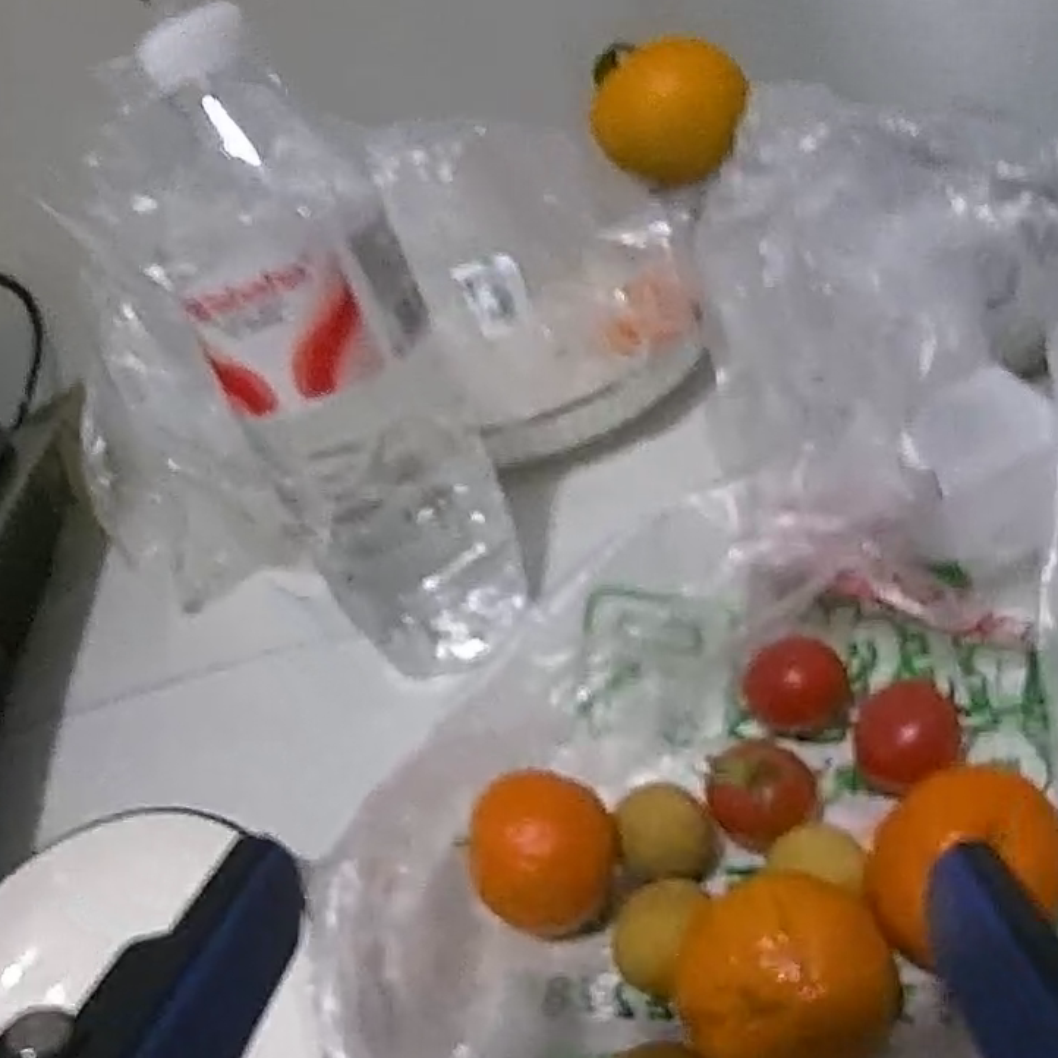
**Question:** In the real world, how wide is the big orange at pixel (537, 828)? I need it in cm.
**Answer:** 3.4 cm

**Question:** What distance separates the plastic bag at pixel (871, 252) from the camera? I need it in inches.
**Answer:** 9.0 in

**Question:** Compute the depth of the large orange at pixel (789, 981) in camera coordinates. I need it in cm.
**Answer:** 15.4 cm

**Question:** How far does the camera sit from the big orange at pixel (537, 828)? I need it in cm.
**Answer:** 19.8 cm

